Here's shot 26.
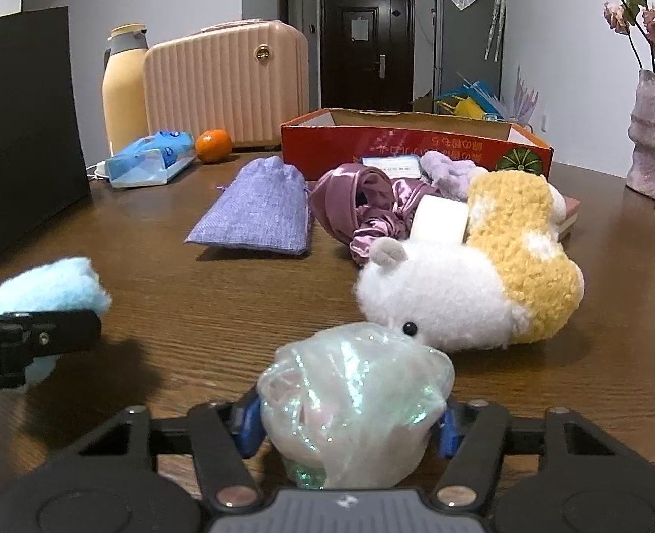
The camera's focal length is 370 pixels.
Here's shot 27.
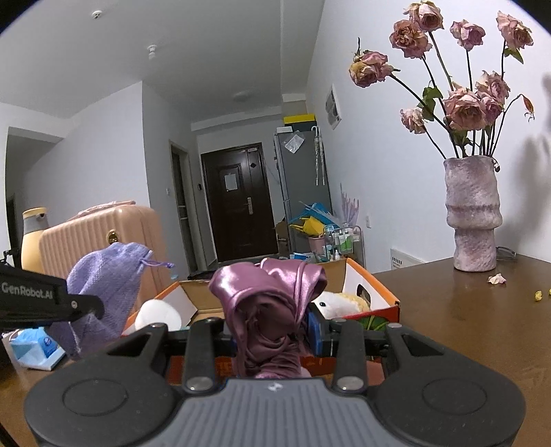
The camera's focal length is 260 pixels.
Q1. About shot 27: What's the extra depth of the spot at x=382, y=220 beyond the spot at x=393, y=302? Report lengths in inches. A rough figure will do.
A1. 50

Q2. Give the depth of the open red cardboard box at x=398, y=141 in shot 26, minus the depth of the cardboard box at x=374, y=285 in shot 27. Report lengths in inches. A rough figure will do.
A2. 4

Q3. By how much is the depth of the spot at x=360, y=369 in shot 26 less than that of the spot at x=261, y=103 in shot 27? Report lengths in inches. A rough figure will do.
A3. 148

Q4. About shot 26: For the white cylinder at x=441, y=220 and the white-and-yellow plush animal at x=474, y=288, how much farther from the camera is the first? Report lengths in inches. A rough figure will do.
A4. 2

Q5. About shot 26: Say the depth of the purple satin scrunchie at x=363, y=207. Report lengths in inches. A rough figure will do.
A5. 10

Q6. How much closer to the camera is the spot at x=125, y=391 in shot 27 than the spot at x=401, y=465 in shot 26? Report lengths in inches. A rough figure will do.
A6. 2

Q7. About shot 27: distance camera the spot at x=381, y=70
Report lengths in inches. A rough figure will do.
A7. 12

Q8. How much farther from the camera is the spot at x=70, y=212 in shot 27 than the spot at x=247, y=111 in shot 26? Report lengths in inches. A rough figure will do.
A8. 73

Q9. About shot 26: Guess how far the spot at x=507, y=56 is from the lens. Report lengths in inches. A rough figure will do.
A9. 91

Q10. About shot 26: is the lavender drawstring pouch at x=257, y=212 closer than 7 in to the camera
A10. no

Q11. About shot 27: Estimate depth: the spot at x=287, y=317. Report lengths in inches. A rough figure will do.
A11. 4

